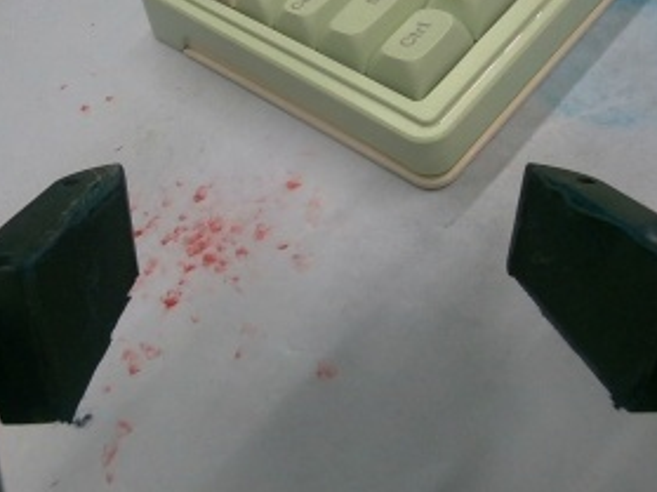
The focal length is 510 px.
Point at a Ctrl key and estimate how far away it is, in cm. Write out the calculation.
Pixel: (429, 43)
Edge pixels: (387, 86), (454, 20)
Size in pixels = √((454 − 387)² + (86 − 20)²) = 94 px
Actual size ≈ 2.3 cm
Distance = focal length × actual size / size in pixels = 510 × 2.3 / 94 = 12.5 cm
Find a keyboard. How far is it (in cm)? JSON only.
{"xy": [399, 41], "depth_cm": 12.9}
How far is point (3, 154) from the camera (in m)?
0.22
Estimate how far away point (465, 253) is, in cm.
12.8
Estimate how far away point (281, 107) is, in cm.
17.0
